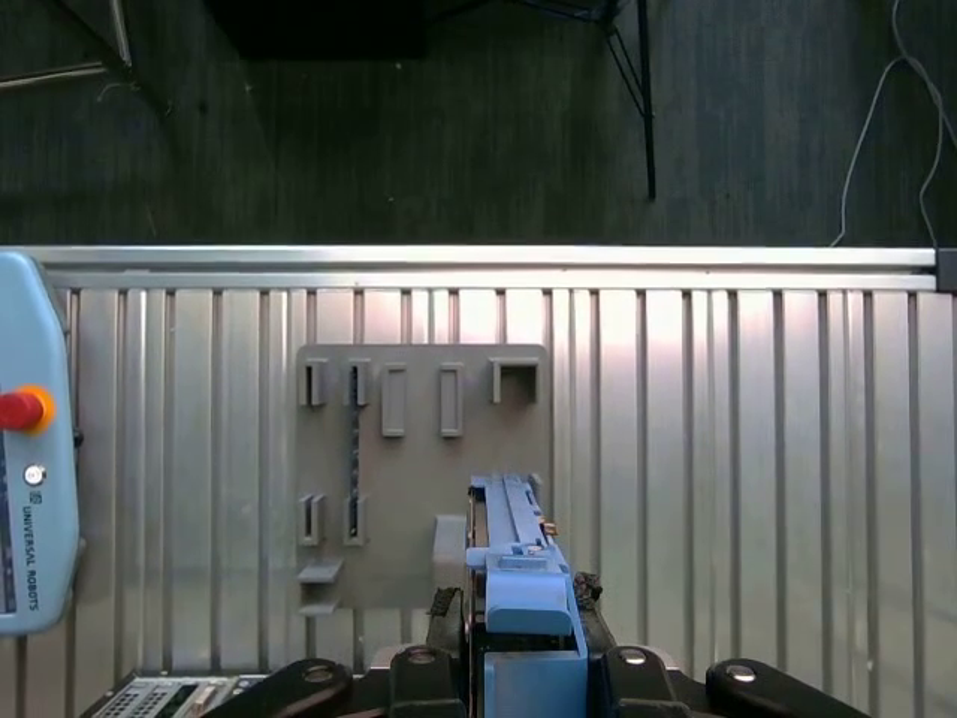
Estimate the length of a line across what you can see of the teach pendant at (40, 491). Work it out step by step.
True size ~ 27.4 cm
Endpoints: (40, 272), (40, 630)
Size in the image = 630 - 272 = 358 px
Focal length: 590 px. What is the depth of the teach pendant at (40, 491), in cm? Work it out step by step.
Depth = focal length * true size / size in the image = 590 * 27.4 / 358 = 45.2 cm
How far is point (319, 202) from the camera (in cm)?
130.3
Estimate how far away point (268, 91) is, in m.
1.309
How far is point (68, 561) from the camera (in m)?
0.450
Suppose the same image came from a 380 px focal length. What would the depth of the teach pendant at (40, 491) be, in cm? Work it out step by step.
Depth = focal length * true size / size in the image = 380 * 27.4 / 358 = 29.1 cm
